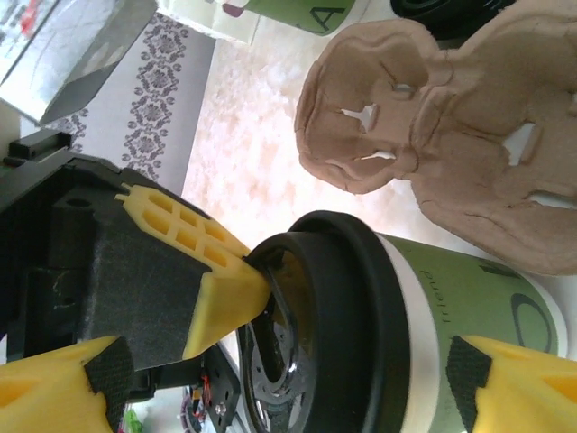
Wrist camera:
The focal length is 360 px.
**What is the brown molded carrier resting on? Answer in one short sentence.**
It is resting on a pale, mottled tabletop.

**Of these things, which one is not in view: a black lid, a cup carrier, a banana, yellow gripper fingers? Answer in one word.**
Banana

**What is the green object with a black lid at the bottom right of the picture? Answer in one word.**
Cup

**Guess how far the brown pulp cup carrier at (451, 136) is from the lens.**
7.3 inches.

